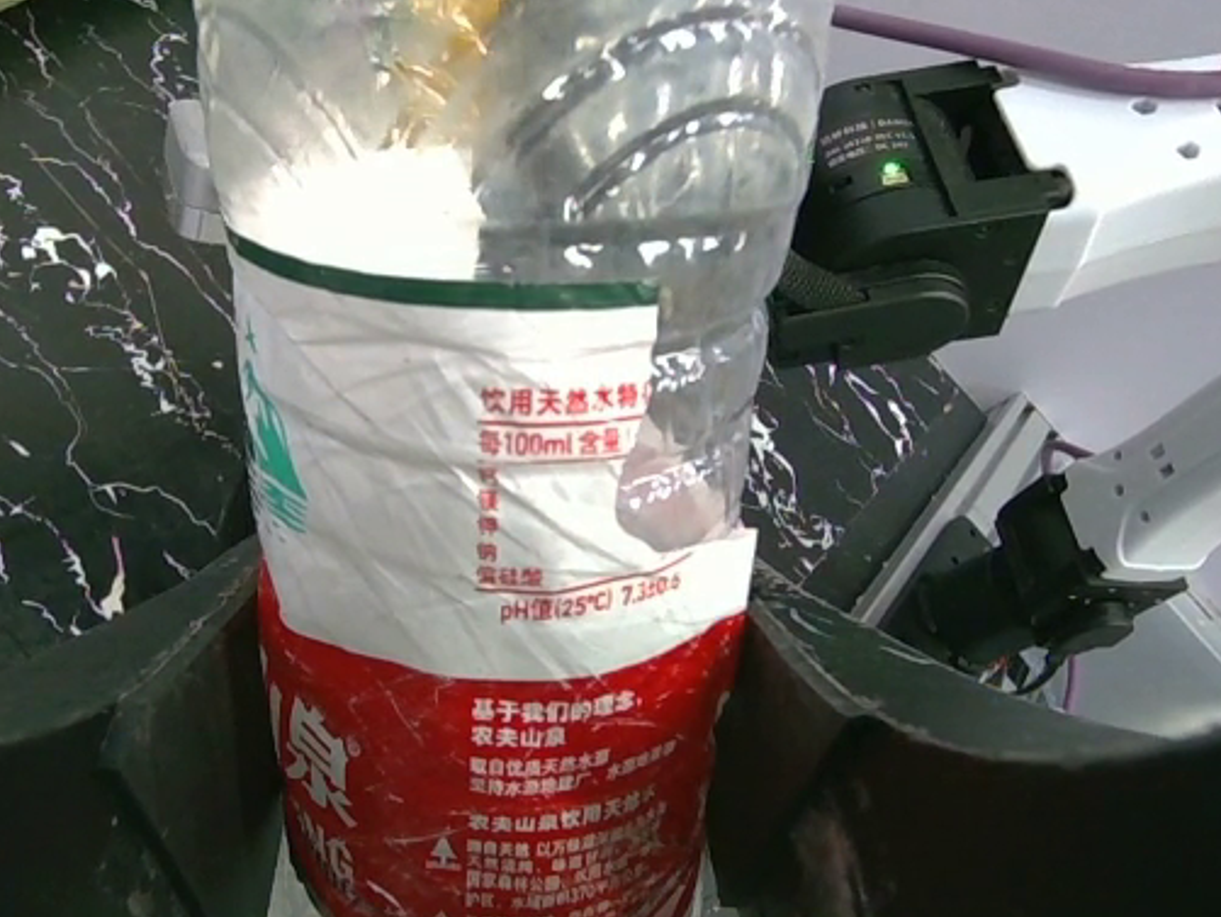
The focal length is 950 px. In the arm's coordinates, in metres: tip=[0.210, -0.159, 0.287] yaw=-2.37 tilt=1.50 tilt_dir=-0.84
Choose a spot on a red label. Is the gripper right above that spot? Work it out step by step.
Red label: at (497, 833)
Spot straight below the gripper: (161, 851)
Gap right in the picture ≈ -0.015 m (measured in the arm's xy plane; from this camera angle, the point appears right of the landing spot)
Gap up in the picture ≈ -0.053 m
Picture right, in the arm's axes = (cos(yaw), sin(yaw)) = (cos(-2.37), sin(-2.37)) = (-0.717, -0.697)
Picture up, in the arm's axes = (-sin(yaw), cos(yaw)) = (0.697, -0.717)
Move = gap right · picture right + gap up · picture up = -0.015 · (-0.717, -0.697) + (-0.053) · (0.697, -0.717) = (-0.026, 0.048) m
Target = tip + move = (0.210, -0.159) + (-0.026, 0.048) = (0.184, -0.111) m
Length of the move = √((-0.026)² + 0.048²) = 0.055 m
Lined up (within 0.02 m)? 0.055 ≥ 0.02, so no
